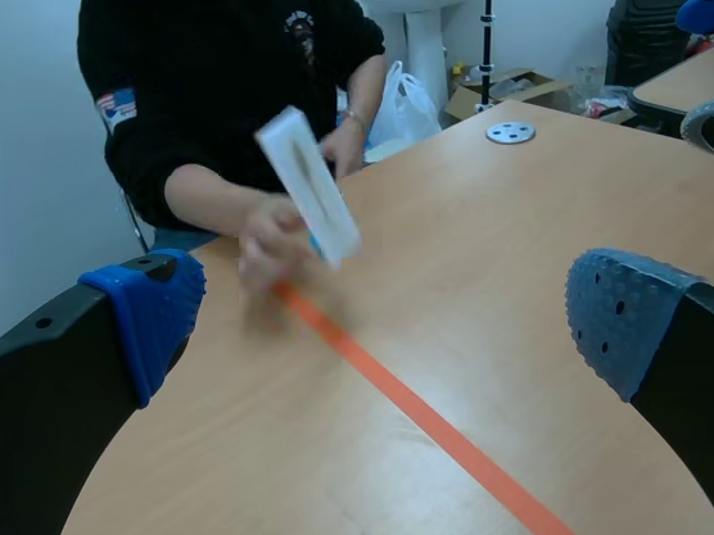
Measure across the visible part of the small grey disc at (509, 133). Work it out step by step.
Actual size ~ 7.4 cm
Edges: (487, 133), (534, 133)
Size in the image = 534 - 487 = 47 px
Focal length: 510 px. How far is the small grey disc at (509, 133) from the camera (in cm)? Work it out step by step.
Distance from the camera = focal length * actual size / size in the image = 510 * 7.4 / 47 = 80.3 cm
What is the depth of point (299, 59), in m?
0.858
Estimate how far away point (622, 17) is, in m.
2.086
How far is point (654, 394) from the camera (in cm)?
9.2
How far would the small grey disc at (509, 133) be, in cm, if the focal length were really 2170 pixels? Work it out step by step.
Distance from the camera = focal length * actual size / size in the image = 2170 * 7.4 / 47 = 341.7 cm
